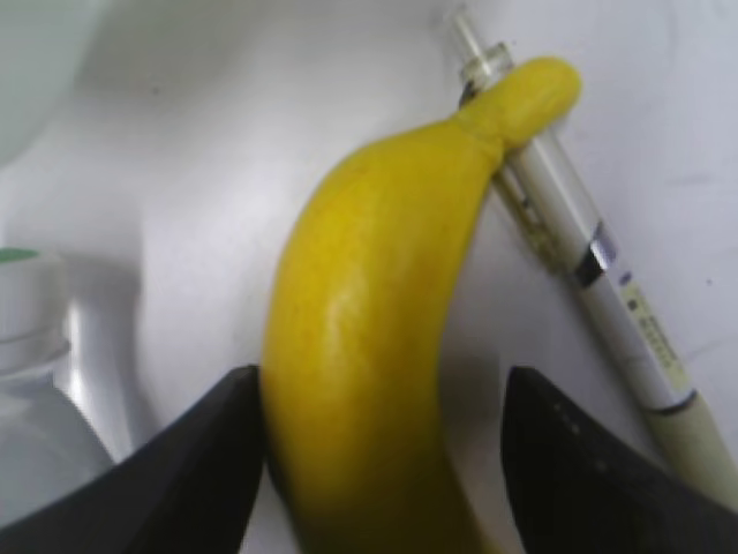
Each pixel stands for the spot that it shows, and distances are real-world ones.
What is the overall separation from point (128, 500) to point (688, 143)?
12.4 centimetres

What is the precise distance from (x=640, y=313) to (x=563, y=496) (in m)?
0.052

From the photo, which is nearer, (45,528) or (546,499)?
(45,528)

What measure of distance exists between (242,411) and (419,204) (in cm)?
4.9

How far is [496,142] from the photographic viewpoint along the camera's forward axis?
11.2cm

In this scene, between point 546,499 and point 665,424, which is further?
point 665,424

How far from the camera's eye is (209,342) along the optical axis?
0.429 ft

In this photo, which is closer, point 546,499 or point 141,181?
point 546,499

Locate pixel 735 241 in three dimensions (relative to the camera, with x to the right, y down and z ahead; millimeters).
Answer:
(80, -3, 125)

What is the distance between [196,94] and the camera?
12.4 centimetres

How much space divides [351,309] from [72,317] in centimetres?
7.5

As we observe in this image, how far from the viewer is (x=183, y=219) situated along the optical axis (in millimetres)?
127

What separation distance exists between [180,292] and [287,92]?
0.051m

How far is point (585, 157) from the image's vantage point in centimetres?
12.4

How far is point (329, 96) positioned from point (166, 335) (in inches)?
2.58

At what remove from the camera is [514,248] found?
4.97 inches

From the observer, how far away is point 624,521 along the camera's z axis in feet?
0.221

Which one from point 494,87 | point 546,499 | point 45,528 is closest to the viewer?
point 45,528

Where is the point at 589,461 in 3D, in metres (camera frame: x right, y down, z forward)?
(0.031, 0.029, 0.081)

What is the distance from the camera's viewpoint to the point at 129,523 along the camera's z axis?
6.6 cm

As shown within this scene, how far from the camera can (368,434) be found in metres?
0.095

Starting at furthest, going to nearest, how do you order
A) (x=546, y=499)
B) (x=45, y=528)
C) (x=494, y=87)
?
(x=494, y=87)
(x=546, y=499)
(x=45, y=528)

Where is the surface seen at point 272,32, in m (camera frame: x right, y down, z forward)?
(-0.021, -0.048, 0.122)
